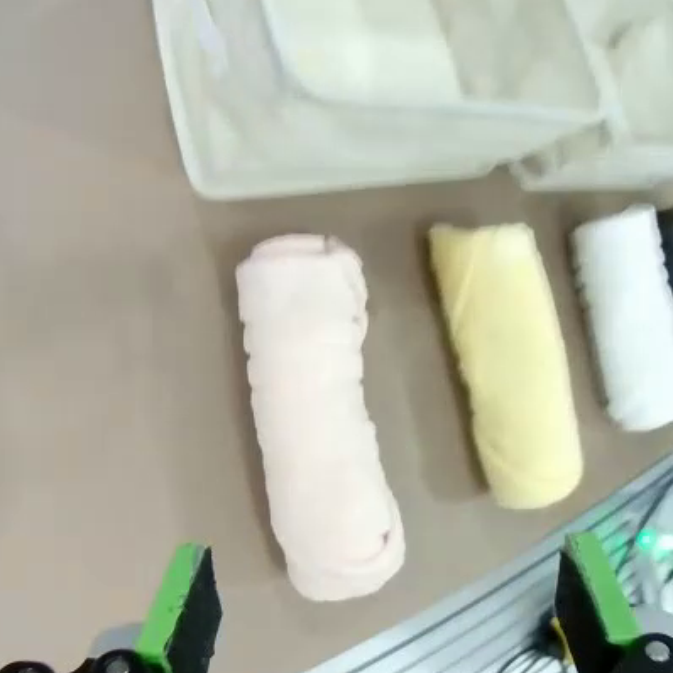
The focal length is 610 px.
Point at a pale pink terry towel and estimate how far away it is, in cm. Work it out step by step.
Pixel: (335, 518)
Endpoints: (292, 235), (347, 597)
Size in pixels = √((347 − 292)² + (597 − 235)²) = 366 px
Real size ≈ 21.2 cm
Depth = focal length × real size / size in pixels = 610 × 21.2 / 366 = 35.3 cm
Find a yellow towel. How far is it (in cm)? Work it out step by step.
Pixel: (489, 268)
Endpoints: (479, 229), (547, 505)
Size in pixels = √((547 − 479)² + (505 − 229)²) = 284 px
Real size ≈ 20.7 cm
Depth = focal length × real size / size in pixels = 610 × 20.7 / 284 = 44.5 cm
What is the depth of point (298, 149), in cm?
31.6
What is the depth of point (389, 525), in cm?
35.2
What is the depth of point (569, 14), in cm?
40.9
